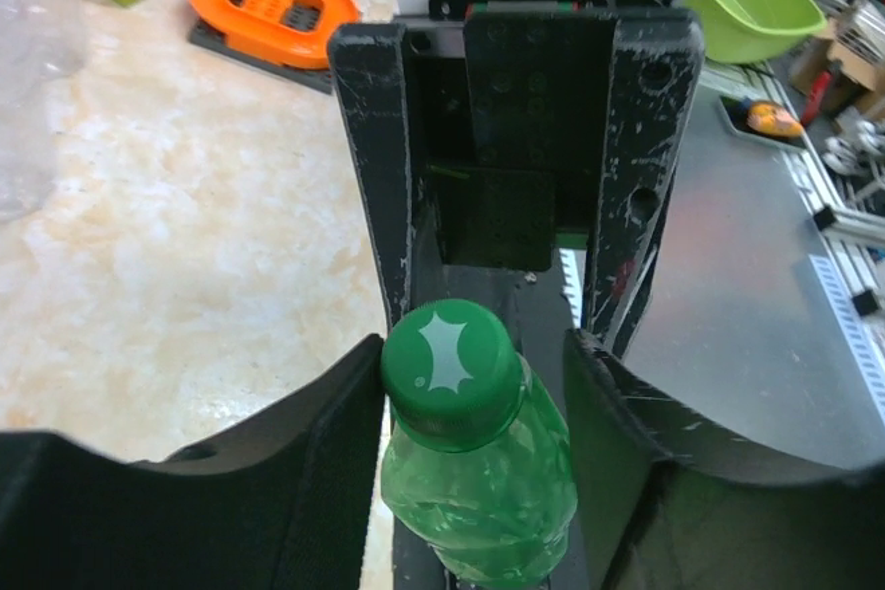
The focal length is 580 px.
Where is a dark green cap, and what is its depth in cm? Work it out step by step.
Pixel: (449, 358)
Edges: (429, 303), (477, 447)
Span in the image = sqrt((477 - 429)**2 + (447 - 303)**2) = 152 px
Actual span ~ 3.5 cm
Depth = focal length * actual span / span in the image = 580 * 3.5 / 152 = 13.4 cm
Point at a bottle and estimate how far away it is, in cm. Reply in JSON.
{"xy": [478, 483], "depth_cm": 14.8}
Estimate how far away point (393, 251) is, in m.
0.17
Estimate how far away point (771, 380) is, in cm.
55.4
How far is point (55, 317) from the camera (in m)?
0.34
